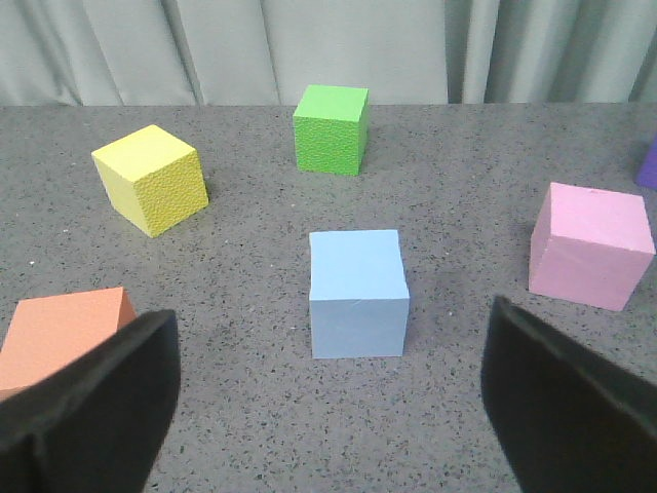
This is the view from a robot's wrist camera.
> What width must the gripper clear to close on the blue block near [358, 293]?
That'd be about 5.8 cm.
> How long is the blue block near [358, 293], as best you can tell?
I'd put the blue block near [358, 293] at 8.4 cm.
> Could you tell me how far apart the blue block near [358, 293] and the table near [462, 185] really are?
Around 21.5 cm, point to point.
